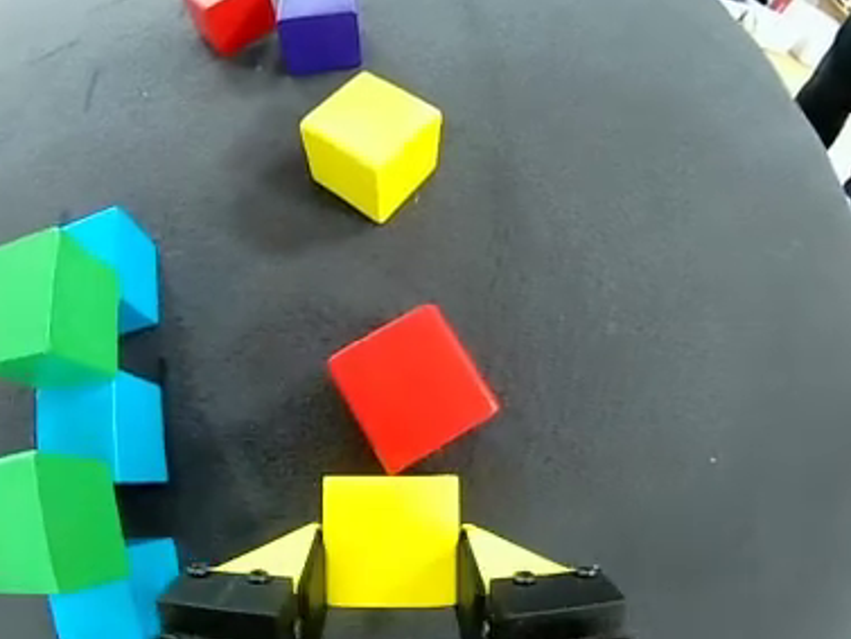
Quick check: width of the red cube near <416, 391>? A rough figure will do.
=> 3 cm.
Tell me the distance between the red cube near <416, 391> and the green cube near <39, 511>.
a: 9 cm
b: 30 cm
c: 16 cm
=> a
Which is farther from the spot the photo was taken from, the purple cube near <319, 41> or the red cube near <416, 391>?
a: the red cube
b: the purple cube
=> b
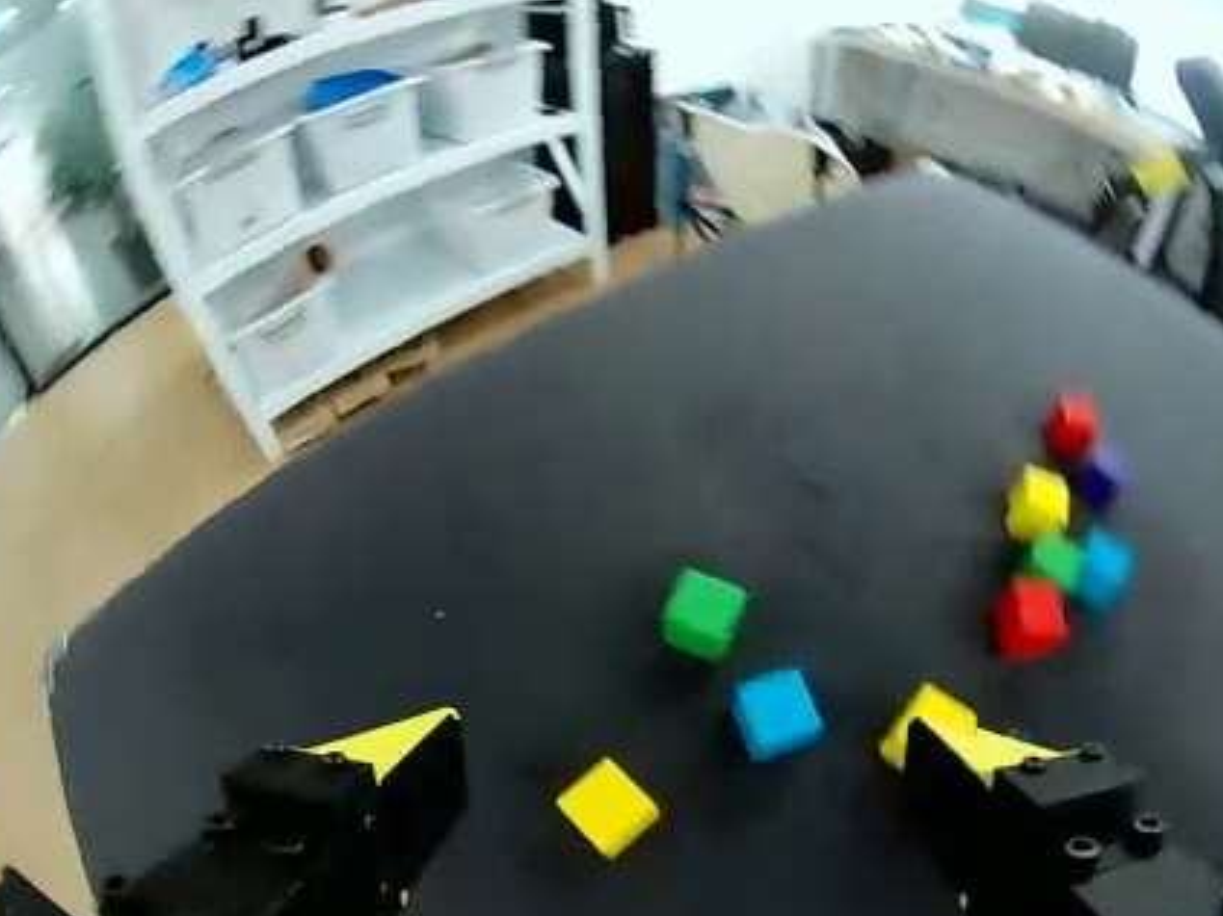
Quick check: width of the green cube near <701, 614>?
a: 7 cm
b: 14 cm
c: 27 cm
d: 3 cm
=> d
Tell me the distance between the red cube near <1030, 614> and the green cube near <701, 614>.
a: 17 cm
b: 9 cm
=> a
Which is farther from the spot the photo was taken from, the green cube near <701, 614> or the yellow cube near <611, 810>?
a: the green cube
b: the yellow cube
=> a
